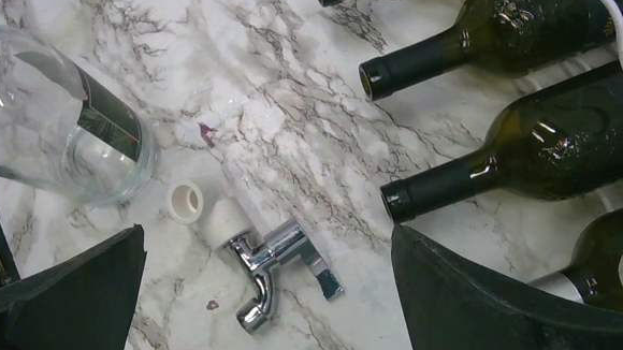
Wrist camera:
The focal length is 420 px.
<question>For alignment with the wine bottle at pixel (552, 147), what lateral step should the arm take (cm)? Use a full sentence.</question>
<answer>I need to move sideways to line up with the wine bottle at pixel (552, 147), and the move is 17.2 centimetres to the right.</answer>
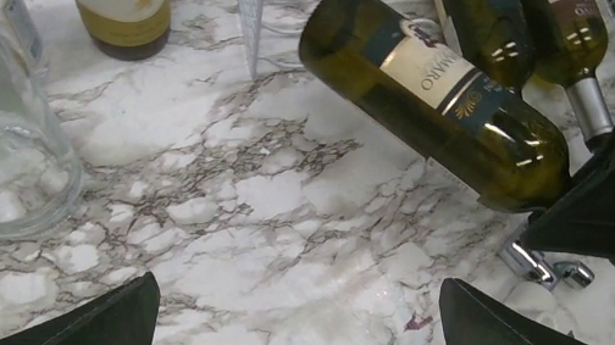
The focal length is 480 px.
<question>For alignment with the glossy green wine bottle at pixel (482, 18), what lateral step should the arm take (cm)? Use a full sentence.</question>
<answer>I need to move sideways to line up with the glossy green wine bottle at pixel (482, 18), and the move is 15.7 centimetres to the right.</answer>
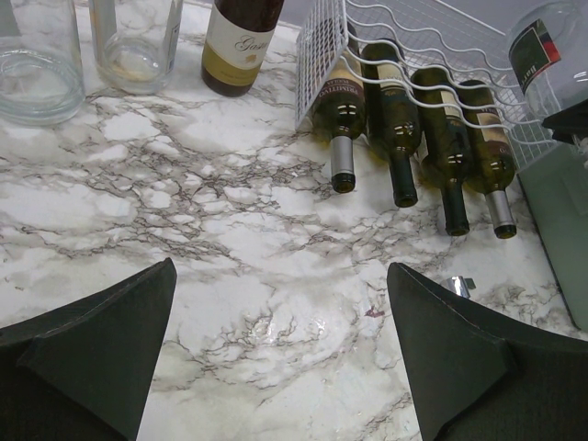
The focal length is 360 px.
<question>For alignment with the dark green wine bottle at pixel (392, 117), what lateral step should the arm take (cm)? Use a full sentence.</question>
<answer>I need to move sideways to line up with the dark green wine bottle at pixel (392, 117), and the move is 13.8 centimetres to the right.</answer>
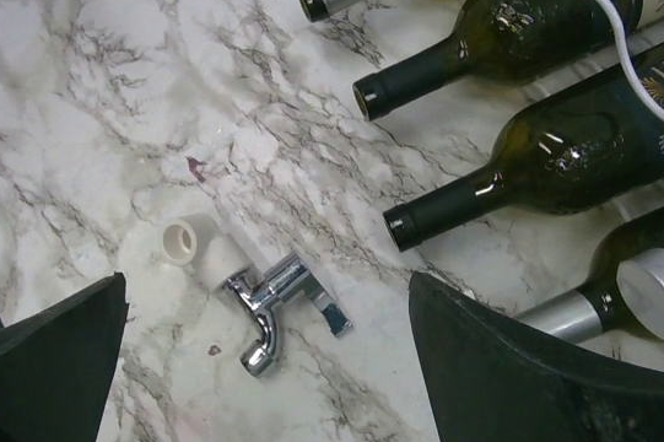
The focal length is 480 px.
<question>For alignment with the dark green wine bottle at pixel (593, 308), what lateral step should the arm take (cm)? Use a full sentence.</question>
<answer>I need to move sideways to line up with the dark green wine bottle at pixel (593, 308), and the move is 17.8 centimetres to the right.</answer>
